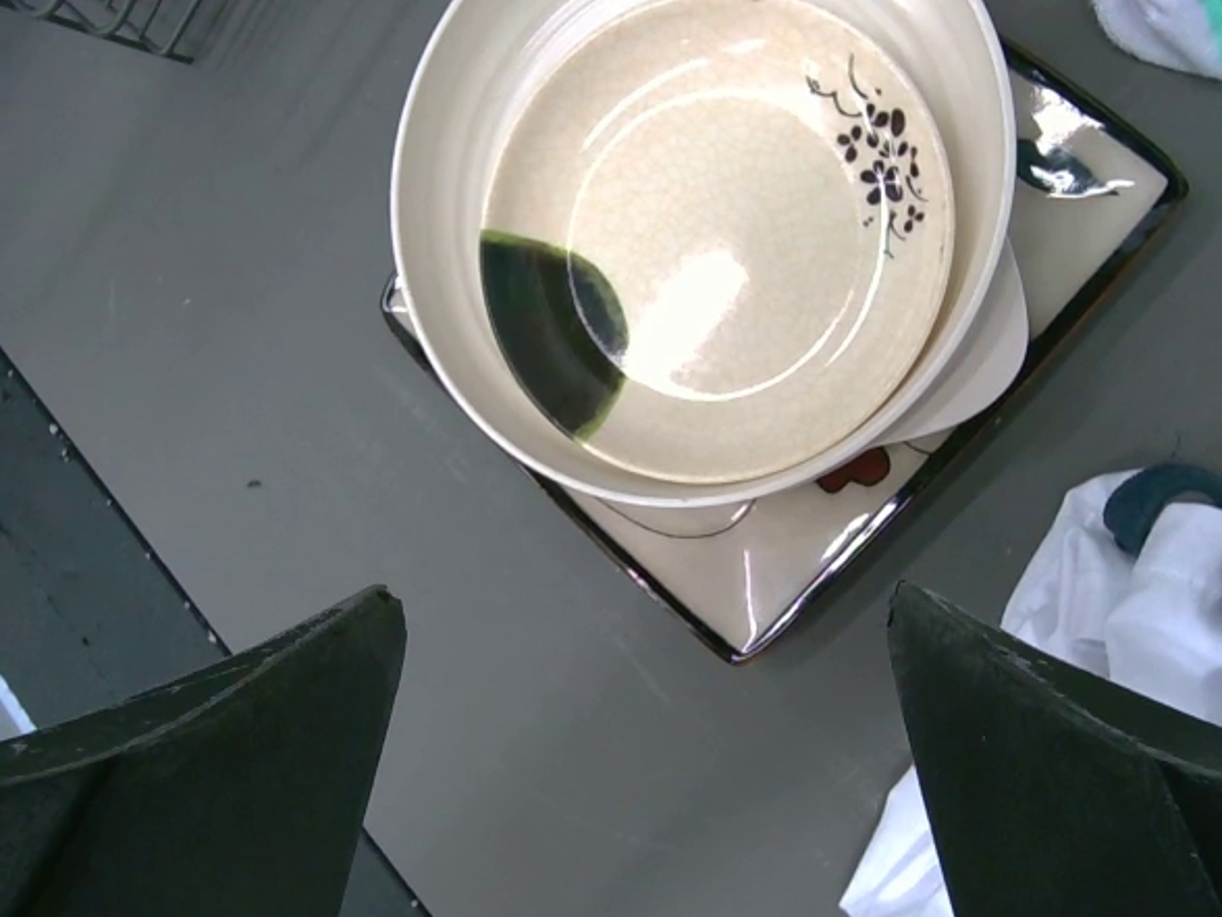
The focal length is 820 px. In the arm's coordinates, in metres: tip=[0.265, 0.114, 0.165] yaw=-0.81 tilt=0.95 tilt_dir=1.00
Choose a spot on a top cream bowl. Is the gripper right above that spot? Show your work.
Top cream bowl: pixel (495, 46)
Spot straight below the gripper: (772, 571)
Gap right in the image ≈ -0.087 m
Gap up in the image ≈ 0.175 m
Image right, in the arm's axes = (cos(yaw), sin(yaw)) = (cos(-0.81), sin(-0.81)) = (0.689, -0.724)
Image up, in the arm's axes = (-sin(yaw), cos(yaw)) = (0.724, 0.689)
Move = gap right × image right + gap up × image up = -0.087 × (0.689, -0.724) + 0.175 × (0.724, 0.689) = (0.067, 0.184) m
Target = tip + move = (0.265, 0.114) + (0.067, 0.184) = (0.332, 0.298) m
Distance to move = √(0.067² + 0.184²) = 0.196 m
Lined up (within 0.02 m)? 0.196 ≥ 0.02, so no
